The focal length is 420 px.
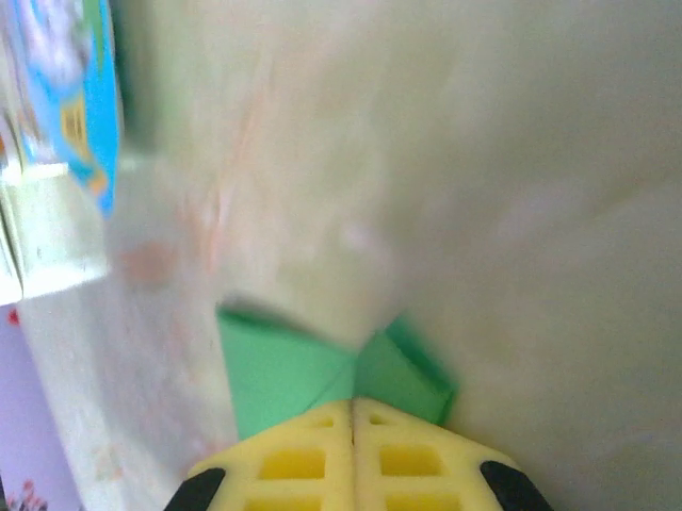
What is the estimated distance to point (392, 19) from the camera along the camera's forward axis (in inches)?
2.56

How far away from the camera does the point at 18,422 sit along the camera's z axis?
0.60 m

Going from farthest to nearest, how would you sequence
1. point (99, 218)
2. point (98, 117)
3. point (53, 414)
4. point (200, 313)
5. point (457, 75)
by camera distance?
point (53, 414), point (99, 218), point (200, 313), point (98, 117), point (457, 75)

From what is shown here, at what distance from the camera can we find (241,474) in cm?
6.2

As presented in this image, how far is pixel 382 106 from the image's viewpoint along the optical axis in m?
0.07

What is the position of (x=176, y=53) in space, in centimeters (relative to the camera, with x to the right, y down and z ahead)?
(-4.6, -5.5, 11.2)

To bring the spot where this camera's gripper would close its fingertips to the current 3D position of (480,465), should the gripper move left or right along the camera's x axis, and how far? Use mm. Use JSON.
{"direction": "right", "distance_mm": 19}

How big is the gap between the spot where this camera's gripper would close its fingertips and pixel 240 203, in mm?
60

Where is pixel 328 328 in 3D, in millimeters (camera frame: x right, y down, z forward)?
(-4, 17, 96)

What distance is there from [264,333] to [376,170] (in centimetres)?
5.9

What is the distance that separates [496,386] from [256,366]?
74 millimetres

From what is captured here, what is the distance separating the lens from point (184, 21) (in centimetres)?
10.5

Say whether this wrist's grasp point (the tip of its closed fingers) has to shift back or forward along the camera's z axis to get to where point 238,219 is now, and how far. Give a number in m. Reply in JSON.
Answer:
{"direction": "forward", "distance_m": 0.018}

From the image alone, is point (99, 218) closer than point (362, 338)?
No

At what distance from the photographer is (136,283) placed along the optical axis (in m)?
0.18

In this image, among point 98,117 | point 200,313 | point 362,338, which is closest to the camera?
point 362,338

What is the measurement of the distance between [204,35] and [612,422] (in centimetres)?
11.4

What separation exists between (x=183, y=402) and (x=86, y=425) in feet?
0.91

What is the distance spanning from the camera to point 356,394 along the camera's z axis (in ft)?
0.30

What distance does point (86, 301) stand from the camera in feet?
0.84

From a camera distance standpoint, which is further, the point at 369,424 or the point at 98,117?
the point at 98,117

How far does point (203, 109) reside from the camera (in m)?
0.11

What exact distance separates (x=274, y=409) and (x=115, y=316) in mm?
142

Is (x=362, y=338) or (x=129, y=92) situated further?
(x=129, y=92)

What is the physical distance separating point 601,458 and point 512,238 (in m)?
0.03

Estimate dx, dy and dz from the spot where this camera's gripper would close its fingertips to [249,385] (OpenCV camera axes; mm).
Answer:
(-31, 3, 34)

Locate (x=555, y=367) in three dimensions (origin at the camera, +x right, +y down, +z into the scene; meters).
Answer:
(0.031, 0.017, 0.061)
